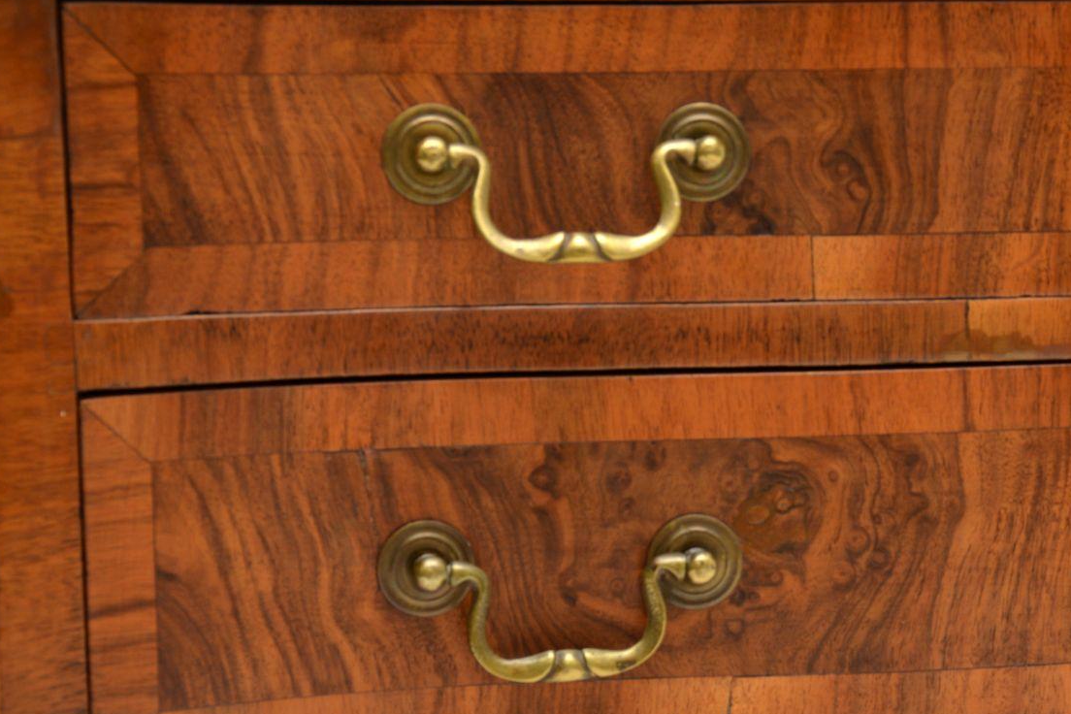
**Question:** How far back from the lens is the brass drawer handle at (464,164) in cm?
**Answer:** 78.1

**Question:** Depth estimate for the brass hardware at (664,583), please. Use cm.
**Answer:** 81.1

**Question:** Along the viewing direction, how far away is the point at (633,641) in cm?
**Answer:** 81.6

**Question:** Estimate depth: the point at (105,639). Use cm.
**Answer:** 78.0

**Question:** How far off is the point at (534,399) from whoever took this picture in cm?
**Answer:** 79.7

